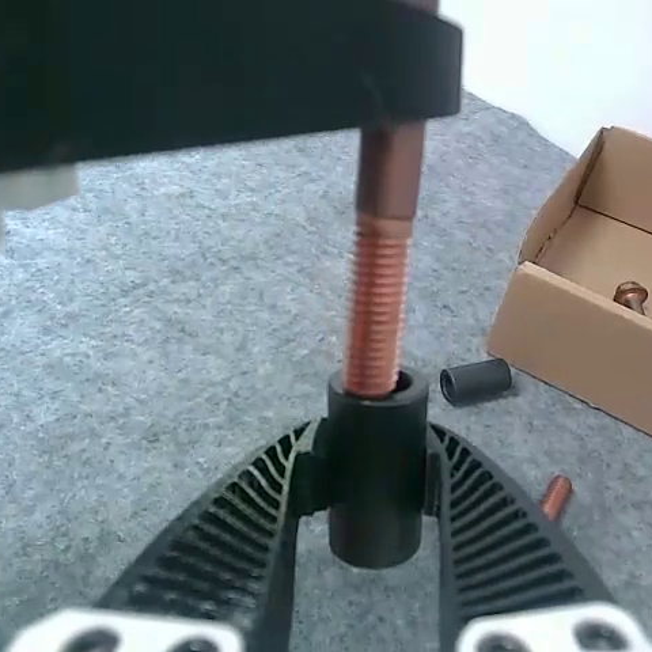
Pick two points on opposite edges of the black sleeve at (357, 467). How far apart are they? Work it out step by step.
True size ≈ 2.2 cm
Endpoints: (311, 465), (425, 472)
Size in the image = sqrt((425 - 311)^2 + (472 - 465)^2) = 114 px
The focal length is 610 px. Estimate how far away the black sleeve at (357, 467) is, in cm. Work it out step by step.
Distance = focal length * true size / size in the image = 610 * 2.2 / 114 = 11.8 cm
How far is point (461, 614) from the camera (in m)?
0.079
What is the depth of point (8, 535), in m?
0.243
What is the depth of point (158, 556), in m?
0.084
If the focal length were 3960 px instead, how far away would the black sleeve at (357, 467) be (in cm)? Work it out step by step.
Distance = focal length * true size / size in the image = 3960 * 2.2 / 114 = 76.4 cm
